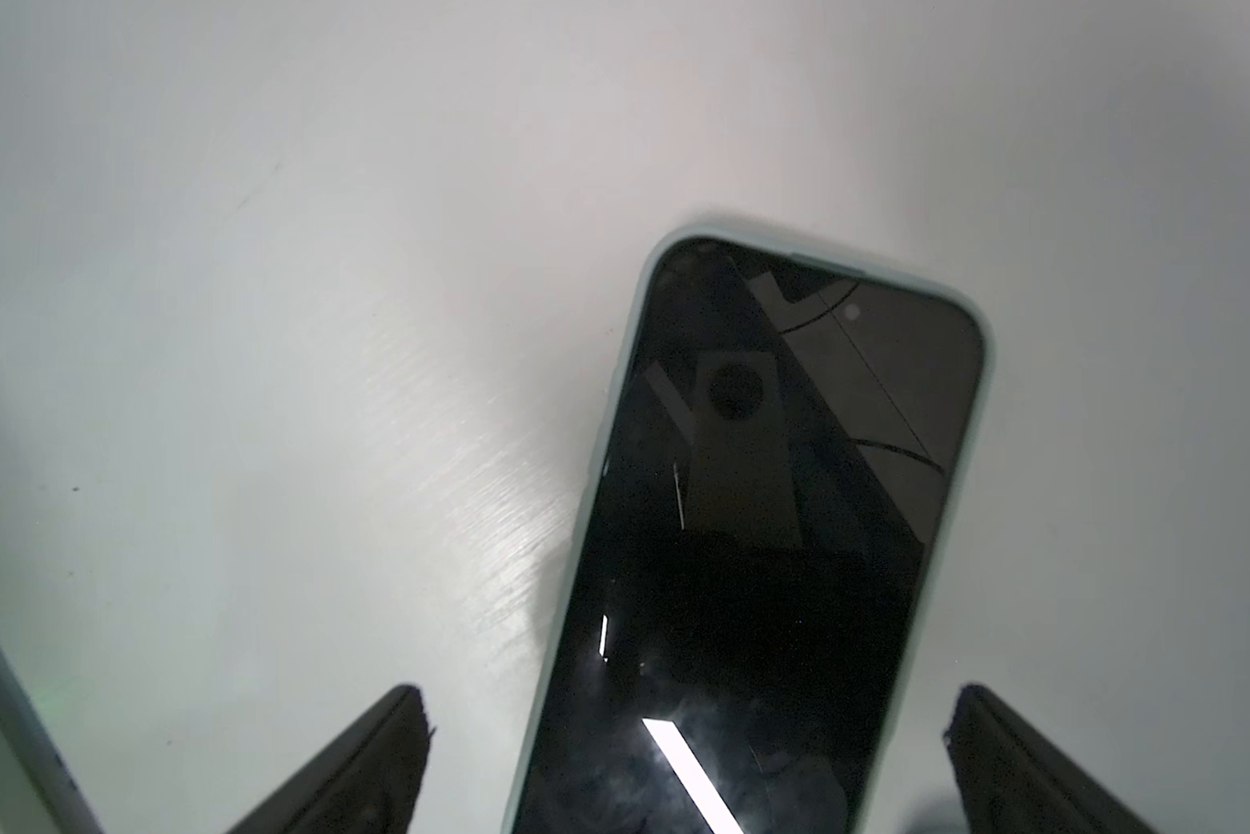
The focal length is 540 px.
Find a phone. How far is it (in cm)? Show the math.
Location: (786, 430)
Opposite edges: (578, 549), (909, 635)
Apparent size = √((909 - 578)² + (635 - 549)²) = 342 px
True size ≈ 7.3 cm
Distance = focal length × true size / apparent size = 540 × 7.3 / 342 = 11.5 cm
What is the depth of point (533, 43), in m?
0.126
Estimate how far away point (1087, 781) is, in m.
0.071
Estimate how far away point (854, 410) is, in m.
0.115
